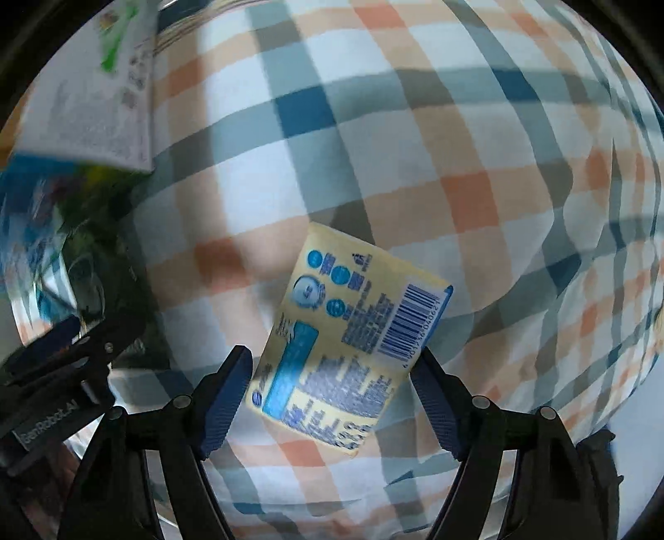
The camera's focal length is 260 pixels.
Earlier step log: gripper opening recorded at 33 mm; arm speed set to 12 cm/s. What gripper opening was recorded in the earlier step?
33 mm
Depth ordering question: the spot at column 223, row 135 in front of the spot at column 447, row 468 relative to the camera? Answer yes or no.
yes
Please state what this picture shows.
A pale yellow package with a barcode lies on a checked cloth between the two dark fingers of a gripper.
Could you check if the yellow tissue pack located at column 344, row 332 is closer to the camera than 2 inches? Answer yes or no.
no
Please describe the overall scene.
The view looks down on a checked cloth in white, orange and blue-grey, with a dark gripper reaching in from the bottom. A pale yellow package with blue markings and a barcode rests between the gripper's fingers. Other colourful packaging is partly visible at the left edge.
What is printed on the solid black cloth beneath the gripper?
The cloth is not solid black; it has a checked pattern of white, orange and blue-grey.
